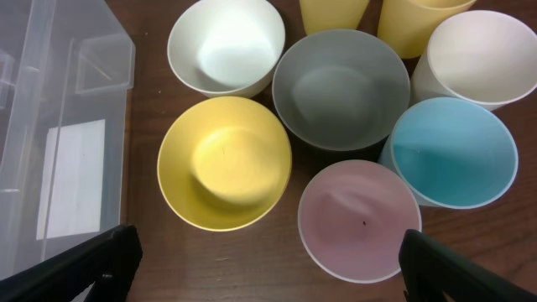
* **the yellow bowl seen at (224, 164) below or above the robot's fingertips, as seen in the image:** above
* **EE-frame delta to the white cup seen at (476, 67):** right by 0.18 m, up by 0.04 m, forward by 0.18 m
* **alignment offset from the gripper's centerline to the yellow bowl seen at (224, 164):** left by 0.04 m, down by 0.06 m
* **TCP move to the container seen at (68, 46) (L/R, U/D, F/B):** left by 0.20 m, up by 0.05 m, forward by 0.21 m
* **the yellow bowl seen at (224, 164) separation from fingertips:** 0.19 m
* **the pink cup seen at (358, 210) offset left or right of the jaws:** right by 0.08 m
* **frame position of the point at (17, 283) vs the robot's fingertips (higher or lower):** lower
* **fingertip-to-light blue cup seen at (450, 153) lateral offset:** right by 0.16 m
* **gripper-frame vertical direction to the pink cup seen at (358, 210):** down
